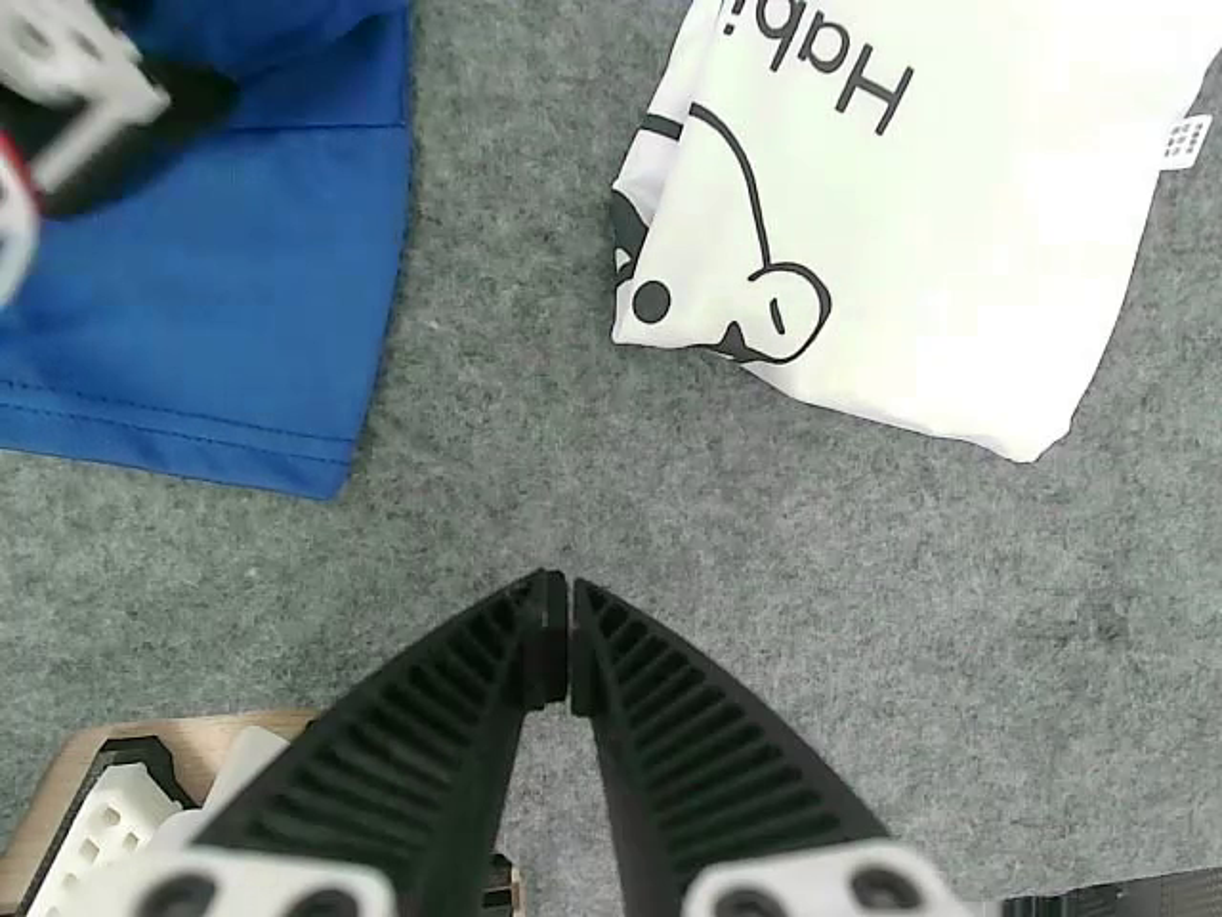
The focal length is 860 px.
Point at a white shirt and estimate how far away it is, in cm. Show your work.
Position in the image: (919, 209)
Edges: (657, 89), (1138, 241)
Apparent size = √((1138 − 657)² + (241 − 89)²) = 504 px
Physical size ≈ 14.0 cm
Depth = focal length × physical size / apparent size = 860 × 14.0 / 504 = 23.9 cm
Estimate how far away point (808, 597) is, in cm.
27.8
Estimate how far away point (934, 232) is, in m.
0.233
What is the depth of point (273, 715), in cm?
25.1
